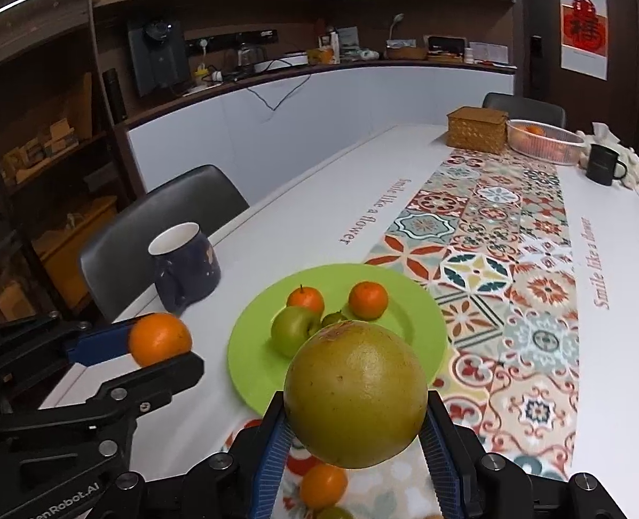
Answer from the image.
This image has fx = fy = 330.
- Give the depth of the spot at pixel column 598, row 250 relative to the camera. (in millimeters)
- 393 mm
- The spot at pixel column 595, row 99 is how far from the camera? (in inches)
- 56.2 in
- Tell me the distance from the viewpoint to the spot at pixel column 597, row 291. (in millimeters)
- 321 mm
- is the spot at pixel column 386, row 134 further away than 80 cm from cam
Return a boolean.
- true
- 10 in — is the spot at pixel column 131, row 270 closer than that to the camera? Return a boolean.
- false
